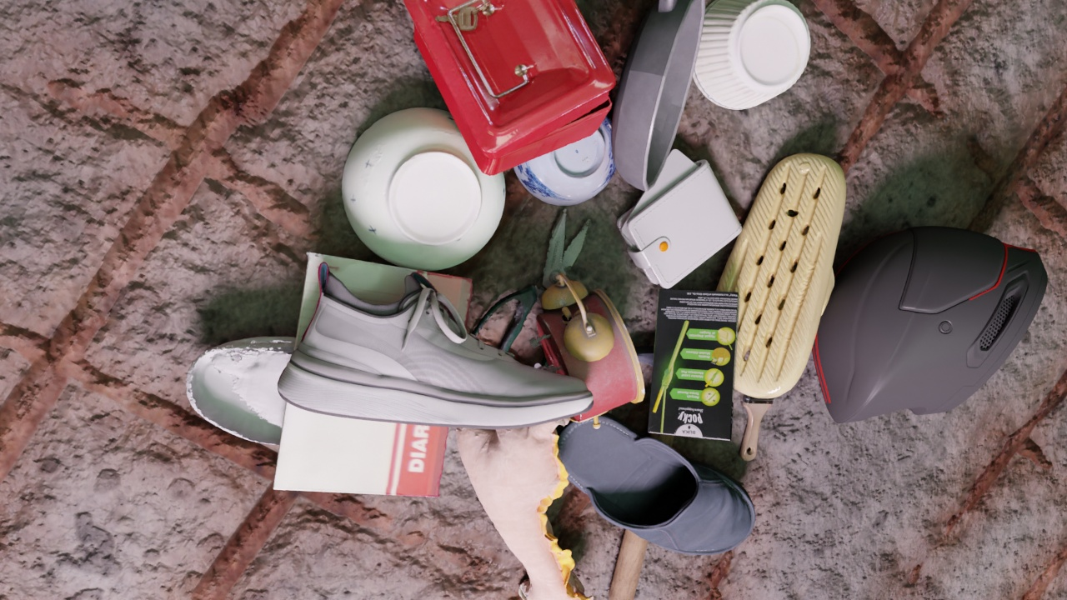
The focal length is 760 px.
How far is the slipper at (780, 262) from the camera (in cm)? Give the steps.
Edges: (822, 155), (740, 393)
True span across the view ~ 26.8 cm
Span in pixels = sqrt((822 - 740)**2 + (393 - 155)**2) = 252 px
Depth = focal length * true span / span in pixels = 760 * 26.8 / 252 = 80.8 cm
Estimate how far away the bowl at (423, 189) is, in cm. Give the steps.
Edges: (341, 189), (504, 189)
True span across the view ~ 14.8 cm
Span in pixels = 504 - 341 = 163 px
Depth = focal length * true span / span in pixels = 760 * 14.8 / 163 = 69.0 cm
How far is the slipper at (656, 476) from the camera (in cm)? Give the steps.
Edges: (558, 438), (749, 534)
True span across the view ~ 22.5 cm
Span in pixels = sqrt((749 - 558)**2 + (534 - 438)**2) = 214 px
Depth = focal length * true span / span in pixels = 760 * 22.5 / 214 = 79.9 cm
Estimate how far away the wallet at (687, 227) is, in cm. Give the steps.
Edges: (629, 254), (719, 184)
True span across the view ~ 11.8 cm
Span in pixels = sqrt((719 - 629)**2 + (254 - 184)**2) = 114 px
Depth = focal length * true span / span in pixels = 760 * 11.8 / 114 = 78.7 cm
